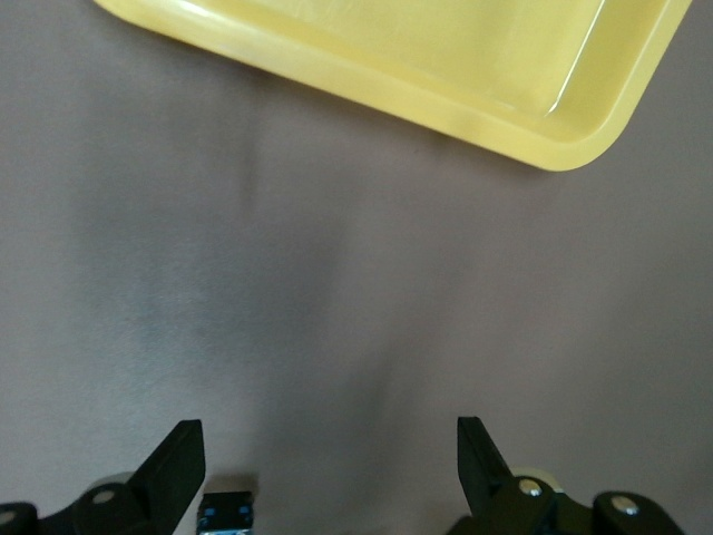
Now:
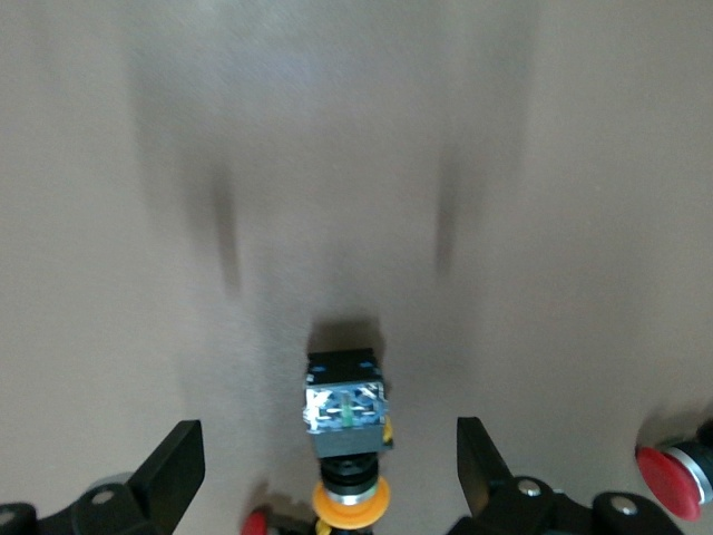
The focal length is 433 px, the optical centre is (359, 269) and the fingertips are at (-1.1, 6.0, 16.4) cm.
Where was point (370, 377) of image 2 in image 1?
[244, 525]
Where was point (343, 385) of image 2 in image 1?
[226, 531]
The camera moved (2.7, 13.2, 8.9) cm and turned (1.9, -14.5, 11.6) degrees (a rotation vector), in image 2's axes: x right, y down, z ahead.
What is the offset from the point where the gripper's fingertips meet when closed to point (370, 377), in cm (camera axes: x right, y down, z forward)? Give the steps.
In image 1: (244, 525)
Lens distortion: small
Corrected for the turn = (244, 525) rotated by (-1.9, 14.5, -11.6) degrees = (409, 547)
Disparity in y = 547 - 377 = 170 px
Pixels from centre = 547 - 269 = 278 px
Depth = (focal length * move down - pixels from centre * move ahead) / disparity = (433 * 13.2 - 278 * 8.9) / 170 = (5715.6 - 2474.2) / 170 = 3241.4 / 170 = 19.1 cm
Right of the camera = (x - centre x) * depth / focal length = (370 - 359) * 19.1 / 433 = 0.5 cm
Down from the camera = (y - centre y) * depth / focal length = (377 - 269) * 19.1 / 433 = 4.8 cm
From the fingertips = (right, down, depth) - fingertips = (0.5, 4.8, 19.1) - (-1.1, 6.0, 16.4) = (1.6, -1.2, 2.7) cm
Between the fingers? no
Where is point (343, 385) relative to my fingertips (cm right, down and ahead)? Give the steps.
In image 1: (226, 531)
Lens distortion: small
Corrected for the turn = (226, 531) rotated by (-1.9, 14.5, -11.6) degrees = (393, 553)
Disparity in y = 553 - 385 = 168 px
Pixels from centre = 553 - 269 = 284 px
Depth = (focal length * move down - pixels from centre * move ahead) / disparity = (433 * 13.2 - 284 * 8.9) / 168 = (5715.6 - 2527.6) / 168 = 3188 / 168 = 19.0 cm
Right of the camera = (x - centre x) * depth / focal length = (343 - 359) * 19.0 / 433 = -0.7 cm
Down from the camera = (y - centre y) * depth / focal length = (385 - 269) * 19.0 / 433 = 5.1 cm
From the fingertips = (right, down, depth) - fingertips = (-0.7, 5.1, 19.0) - (-1.1, 6.0, 16.4) = (0.4, -0.9, 2.6) cm
Between the fingers? no
